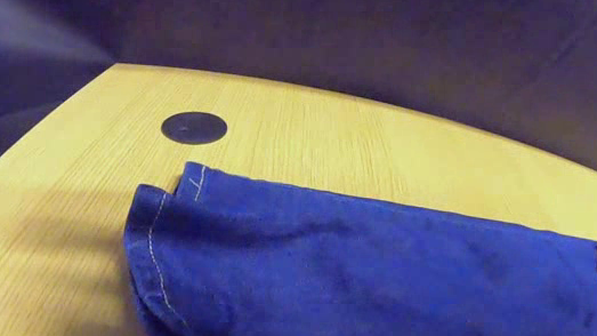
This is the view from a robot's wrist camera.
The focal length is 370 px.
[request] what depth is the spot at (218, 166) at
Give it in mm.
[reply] about 260 millimetres
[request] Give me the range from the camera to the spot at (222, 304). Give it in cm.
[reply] about 16.0 centimetres
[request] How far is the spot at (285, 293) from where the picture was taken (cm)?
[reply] about 17.4 centimetres
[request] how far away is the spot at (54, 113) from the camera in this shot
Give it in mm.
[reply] about 276 millimetres
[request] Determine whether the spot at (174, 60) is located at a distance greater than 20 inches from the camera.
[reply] nope
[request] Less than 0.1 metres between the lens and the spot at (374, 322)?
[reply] nope
